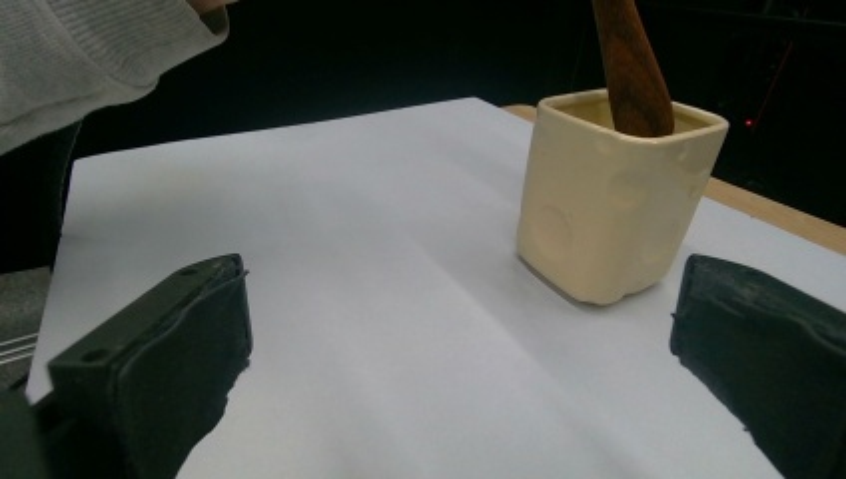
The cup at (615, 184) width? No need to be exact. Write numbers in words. Ten centimetres.
